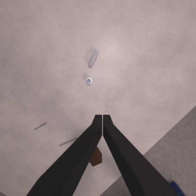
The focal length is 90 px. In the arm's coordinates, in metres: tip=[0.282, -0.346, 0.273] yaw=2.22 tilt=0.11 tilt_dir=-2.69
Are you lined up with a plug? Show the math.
Plug: pixel (93, 58)
Spot straight below the gripper: (101, 94)
Gap right in the image ~ -0.023 m
Gap up in the image ~ 0.107 m
Image right, in the arm's axes = (cos(yaw), sin(yaw)) = (cos(2.22), sin(2.22)) = (-0.605, 0.797)
Image up, in the arm's axes = (-sin(yaw), cos(yaw)) = (-0.797, -0.605)
Move = gap right * image right + gap up * image up = -0.023 * (-0.605, 0.797) + 0.107 * (-0.797, -0.605) = (-0.071, -0.083) m
Target = tip + move = (0.282, -0.346) + (-0.071, -0.083) = (0.211, -0.429) m
Distance to move = sqrt((-0.071)**2 + (-0.083)**2) = 0.109 m
Lined up (within 0.02 m)? 0.109 >= 0.02, so no
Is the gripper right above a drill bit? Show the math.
Drill bit: pixel (41, 126)
Spot straight below the gripper: (101, 94)
Gap right in the image ~ -0.213 m
Gap up in the image ~ -0.114 m
Image right, in the arm's axes = (cos(yaw), sin(yaw)) = (cos(2.22), sin(2.22)) = (-0.605, 0.797)
Image up, in the arm's axes = (-sin(yaw), cos(yaw)) = (-0.797, -0.605)
Move = gap right * image right + gap up * image up = -0.213 * (-0.605, 0.797) + (-0.114) * (-0.797, -0.605) = (0.220, -0.101) m
Target = tip + move = (0.282, -0.346) + (0.220, -0.101) = (0.502, -0.447) m
Distance to move = sqrt(0.220**2 + (-0.101)**2) = 0.242 m
Lined up (within 0.02 m)? 0.242 >= 0.02, so no
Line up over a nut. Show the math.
Nut: pixel (86, 81)
Spot straight below the gripper: (101, 94)
Gap right in the image ~ -0.045 m
Gap up in the image ~ 0.042 m
Image right, in the arm's axes = (cos(yaw), sin(yaw)) = (cos(2.22), sin(2.22)) = (-0.605, 0.797)
Image up, in the arm's axes = (-sin(yaw), cos(yaw)) = (-0.797, -0.605)
Move = gap right * image right + gap up * image up = -0.045 * (-0.605, 0.797) + 0.042 * (-0.797, -0.605) = (-0.006, -0.061) m
Target = tip + move = (0.282, -0.346) + (-0.006, -0.061) = (0.276, -0.407) m
Distance to move = sqrt((-0.006)**2 + (-0.061)**2) = 0.061 m
Lined up before the move (within 0.02 m)? 0.061 >= 0.02, so no
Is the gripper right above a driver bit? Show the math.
Driver bit: pixel (68, 141)
Spot straight below the gripper: (101, 94)
Gap right in the image ~ -0.120 m
Gap up in the image ~ -0.176 m
Image right, in the arm's axes = (cos(yaw), sin(yaw)) = (cos(2.22), sin(2.22)) = (-0.605, 0.797)
Image up, in the arm's axes = (-sin(yaw), cos(yaw)) = (-0.797, -0.605)
Move = gap right * image right + gap up * image up = -0.120 * (-0.605, 0.797) + (-0.176) * (-0.797, -0.605) = (0.213, 0.011) m
Target = tip + move = (0.282, -0.346) + (0.213, 0.011) = (0.495, -0.335) m
Distance to move = sqrt(0.213**2 + 0.011**2) = 0.213 m
Lined up (within 0.02 m)? 0.213 >= 0.02, so no
